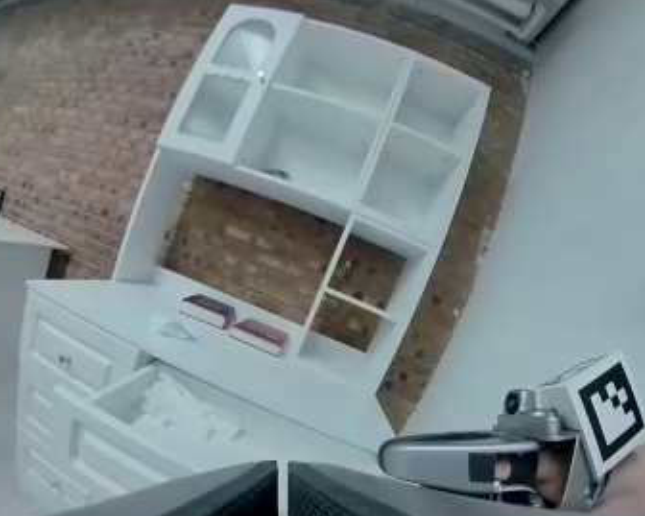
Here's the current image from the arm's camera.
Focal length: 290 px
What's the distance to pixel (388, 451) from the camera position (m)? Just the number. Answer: 0.17
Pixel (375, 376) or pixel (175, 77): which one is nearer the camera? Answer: pixel (375, 376)
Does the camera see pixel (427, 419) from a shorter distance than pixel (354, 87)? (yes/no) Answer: yes
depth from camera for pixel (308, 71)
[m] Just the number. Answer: 1.22
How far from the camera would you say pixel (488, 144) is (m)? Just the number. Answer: 1.28
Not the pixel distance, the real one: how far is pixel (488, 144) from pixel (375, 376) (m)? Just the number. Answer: 1.16
